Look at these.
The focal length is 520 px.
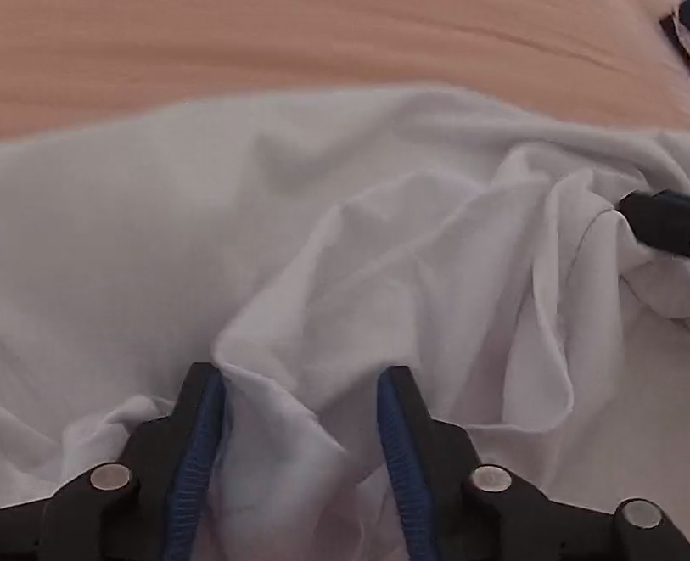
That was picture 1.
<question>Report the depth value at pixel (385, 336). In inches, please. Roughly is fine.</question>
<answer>5 inches</answer>
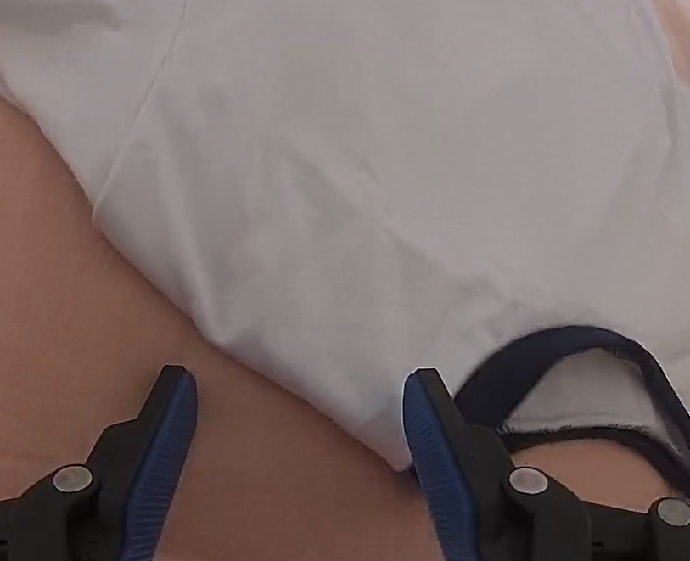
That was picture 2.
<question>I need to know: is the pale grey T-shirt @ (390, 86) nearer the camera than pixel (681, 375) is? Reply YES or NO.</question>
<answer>YES</answer>
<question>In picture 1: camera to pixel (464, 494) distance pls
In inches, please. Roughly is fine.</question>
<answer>3 inches</answer>
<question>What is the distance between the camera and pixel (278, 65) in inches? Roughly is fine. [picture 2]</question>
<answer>6 inches</answer>
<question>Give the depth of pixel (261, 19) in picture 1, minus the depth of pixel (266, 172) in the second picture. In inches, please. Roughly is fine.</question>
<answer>1 inch</answer>
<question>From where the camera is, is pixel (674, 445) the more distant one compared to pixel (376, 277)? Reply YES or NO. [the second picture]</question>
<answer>YES</answer>
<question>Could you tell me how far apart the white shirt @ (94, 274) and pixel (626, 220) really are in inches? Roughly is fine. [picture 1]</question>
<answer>8 inches</answer>
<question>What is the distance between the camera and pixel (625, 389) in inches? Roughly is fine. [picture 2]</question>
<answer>7 inches</answer>
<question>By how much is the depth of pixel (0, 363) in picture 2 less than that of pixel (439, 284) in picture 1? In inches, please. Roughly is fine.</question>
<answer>2 inches</answer>
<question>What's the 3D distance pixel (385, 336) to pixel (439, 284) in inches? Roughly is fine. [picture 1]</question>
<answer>1 inch</answer>
